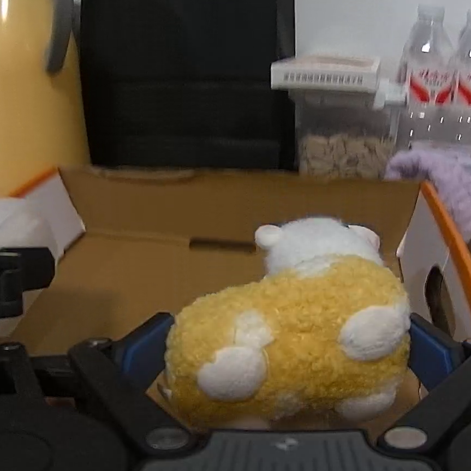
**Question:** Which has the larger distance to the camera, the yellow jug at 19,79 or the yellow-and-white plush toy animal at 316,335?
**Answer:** The yellow jug.

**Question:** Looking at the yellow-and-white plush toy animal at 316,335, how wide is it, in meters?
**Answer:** 0.07 m.

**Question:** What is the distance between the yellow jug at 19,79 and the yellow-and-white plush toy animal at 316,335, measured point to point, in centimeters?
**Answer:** 35 cm.

